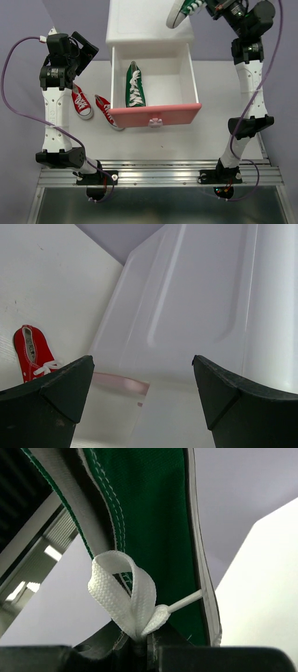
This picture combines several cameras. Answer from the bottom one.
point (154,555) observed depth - 121 mm
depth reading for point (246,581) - 370 mm
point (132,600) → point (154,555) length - 32 mm
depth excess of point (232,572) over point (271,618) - 204 mm
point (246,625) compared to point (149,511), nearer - Point (149,511)
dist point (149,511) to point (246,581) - 309 mm
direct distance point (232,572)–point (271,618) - 210 mm
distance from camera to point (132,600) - 98 mm
